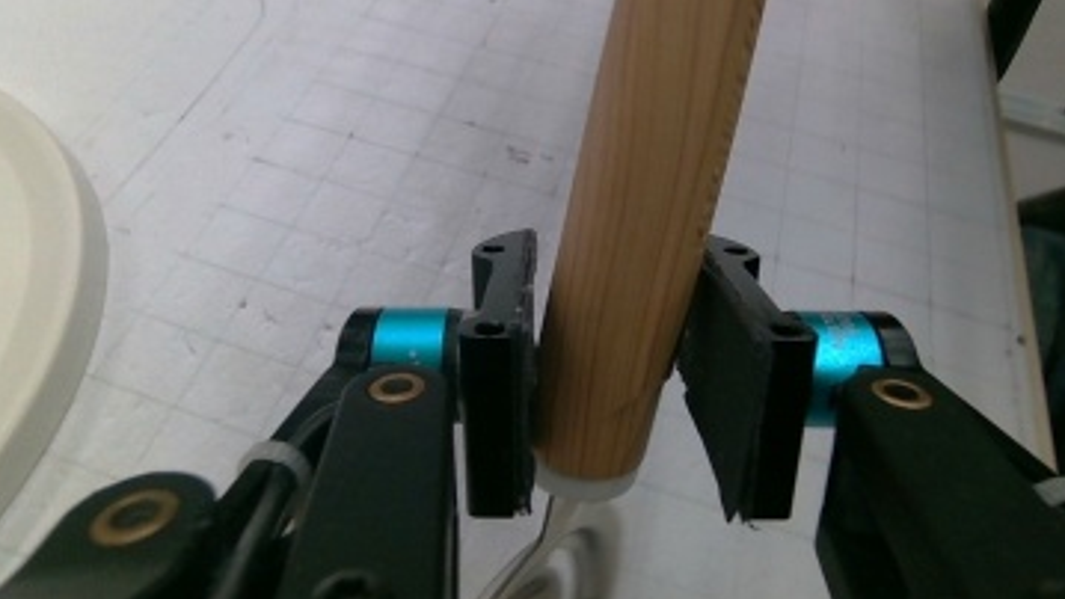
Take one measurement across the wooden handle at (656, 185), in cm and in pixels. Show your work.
True size ≈ 1.9 cm
Edge pixels: (579, 168), (715, 199)
Size in the image = √((715 − 579)² + (199 − 168)²) = 139 px
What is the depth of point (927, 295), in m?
0.195
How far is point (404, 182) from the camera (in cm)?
20.4
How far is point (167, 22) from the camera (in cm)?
23.8
